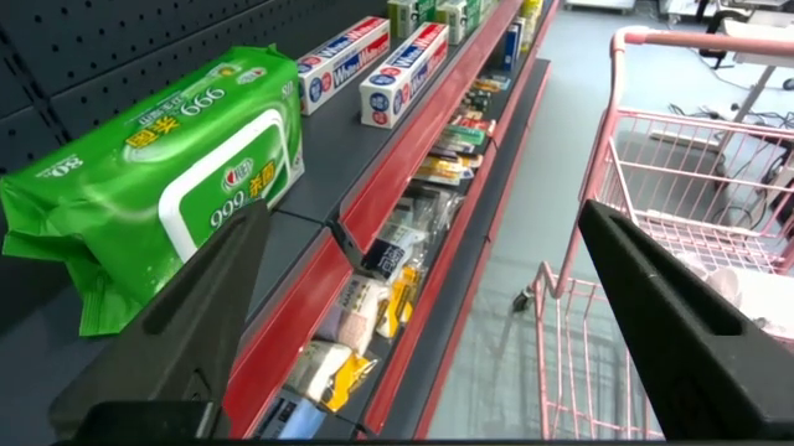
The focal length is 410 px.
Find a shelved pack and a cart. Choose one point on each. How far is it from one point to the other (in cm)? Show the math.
Shelved pack: at (392, 86), depth ≈ 39.5 cm
Cart: at (732, 160), depth ≈ 189.8 cm
Gap across the image ≈ 158.4 cm
Depth gap = 189.8 - 39.5 = 150.3 cm
Distance = √(gap across the image² + depth gap²) = √(158.4² + 150.3²) = 218.4 cm
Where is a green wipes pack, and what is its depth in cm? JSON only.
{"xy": [119, 203], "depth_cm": 20.2}
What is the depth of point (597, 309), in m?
1.352
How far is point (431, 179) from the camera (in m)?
1.010
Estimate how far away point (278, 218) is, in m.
0.325
